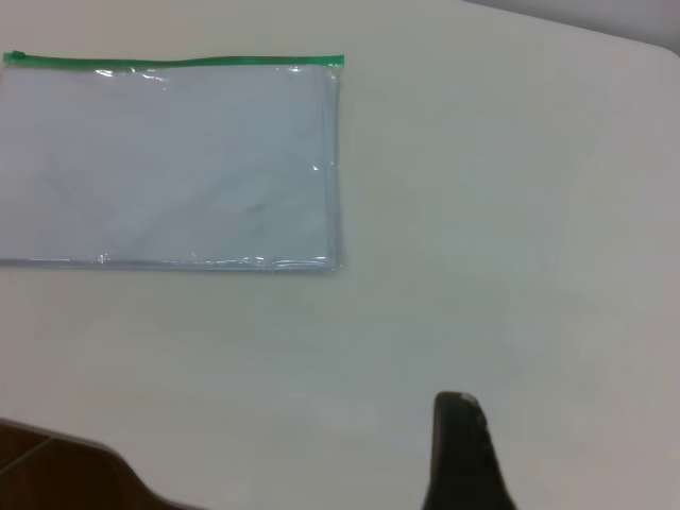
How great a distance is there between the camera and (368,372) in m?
0.484

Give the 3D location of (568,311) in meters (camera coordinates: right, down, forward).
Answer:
(0.191, 0.042, 0.529)

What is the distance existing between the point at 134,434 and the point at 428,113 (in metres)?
0.388

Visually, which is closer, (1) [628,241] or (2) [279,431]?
(2) [279,431]

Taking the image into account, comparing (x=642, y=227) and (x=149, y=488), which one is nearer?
(x=149, y=488)

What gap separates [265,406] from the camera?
0.464 metres

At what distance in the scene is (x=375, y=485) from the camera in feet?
1.459

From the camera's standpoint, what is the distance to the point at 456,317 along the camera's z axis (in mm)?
516

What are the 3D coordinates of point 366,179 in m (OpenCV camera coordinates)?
(0.028, -0.072, 0.574)

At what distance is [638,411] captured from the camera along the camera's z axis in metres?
0.493

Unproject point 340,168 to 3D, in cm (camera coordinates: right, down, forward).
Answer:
(0.6, -8.2, 57.7)

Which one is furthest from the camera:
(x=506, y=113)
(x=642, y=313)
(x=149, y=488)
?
(x=506, y=113)

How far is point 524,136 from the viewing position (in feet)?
2.030

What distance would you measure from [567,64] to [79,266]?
1.689ft

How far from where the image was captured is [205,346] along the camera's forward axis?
0.481 meters

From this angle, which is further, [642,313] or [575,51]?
[575,51]

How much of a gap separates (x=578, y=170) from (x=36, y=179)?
0.477 metres

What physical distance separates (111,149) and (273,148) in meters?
0.139

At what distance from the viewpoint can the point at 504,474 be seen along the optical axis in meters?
0.457

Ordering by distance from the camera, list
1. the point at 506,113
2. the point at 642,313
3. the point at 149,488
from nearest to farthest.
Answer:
the point at 149,488 → the point at 642,313 → the point at 506,113

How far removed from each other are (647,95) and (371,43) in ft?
0.939

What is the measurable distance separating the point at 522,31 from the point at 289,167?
0.313 m

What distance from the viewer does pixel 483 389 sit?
1.600 feet
